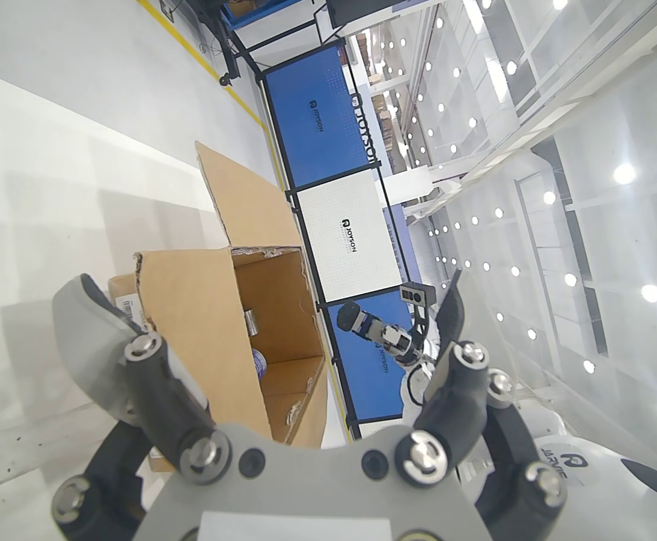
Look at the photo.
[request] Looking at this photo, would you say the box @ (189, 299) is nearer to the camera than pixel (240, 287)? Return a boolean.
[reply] true
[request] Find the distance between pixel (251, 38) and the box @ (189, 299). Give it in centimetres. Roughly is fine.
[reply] Around 357 centimetres.
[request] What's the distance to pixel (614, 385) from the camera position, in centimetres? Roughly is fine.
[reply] Estimated at 414 centimetres.
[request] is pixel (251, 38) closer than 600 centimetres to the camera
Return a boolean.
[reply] true
